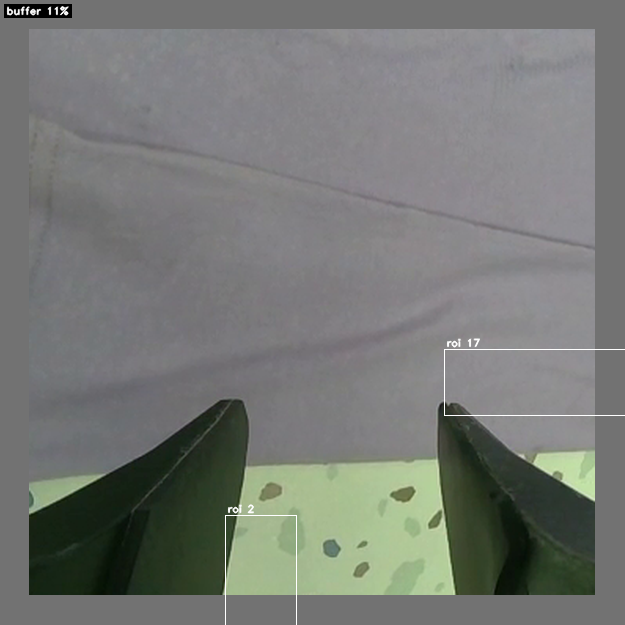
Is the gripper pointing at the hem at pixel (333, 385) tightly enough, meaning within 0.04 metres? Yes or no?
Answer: no
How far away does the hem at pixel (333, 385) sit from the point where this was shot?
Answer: 0.270 metres
